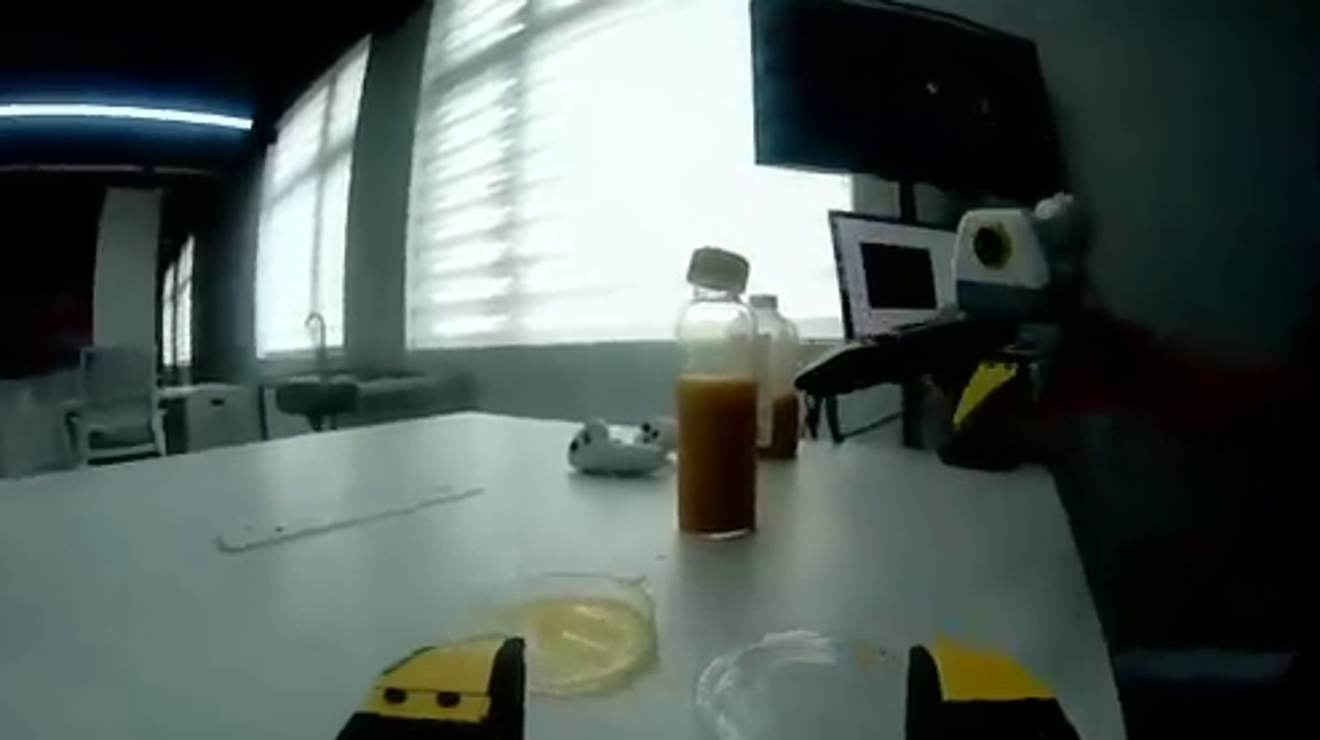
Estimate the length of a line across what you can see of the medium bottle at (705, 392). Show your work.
Actual span: about 6.0 cm
Opposite edges: (677, 392), (754, 392)
Span in the image = 754 - 677 = 77 px
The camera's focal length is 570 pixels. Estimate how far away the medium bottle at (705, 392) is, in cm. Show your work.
Depth = focal length * actual span / span in the image = 570 * 6.0 / 77 = 44.4 cm
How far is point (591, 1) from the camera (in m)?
1.58
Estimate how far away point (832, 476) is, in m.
0.65
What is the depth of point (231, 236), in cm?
347.9
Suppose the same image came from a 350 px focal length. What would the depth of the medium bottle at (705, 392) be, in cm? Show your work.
Depth = focal length * actual span / span in the image = 350 * 6.0 / 77 = 27.3 cm
